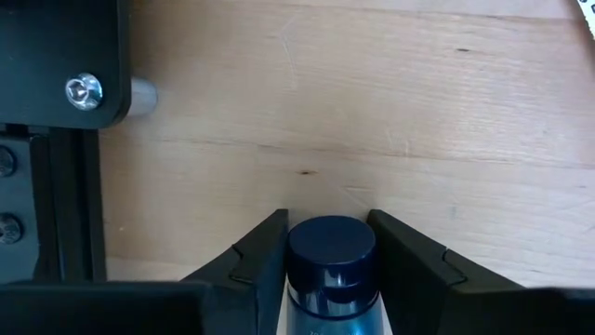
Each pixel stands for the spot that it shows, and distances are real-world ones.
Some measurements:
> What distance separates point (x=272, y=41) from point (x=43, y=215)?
3.5 in
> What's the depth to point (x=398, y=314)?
3.2 in
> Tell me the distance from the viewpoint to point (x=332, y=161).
4.1 in
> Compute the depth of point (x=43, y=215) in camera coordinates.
3.5 in
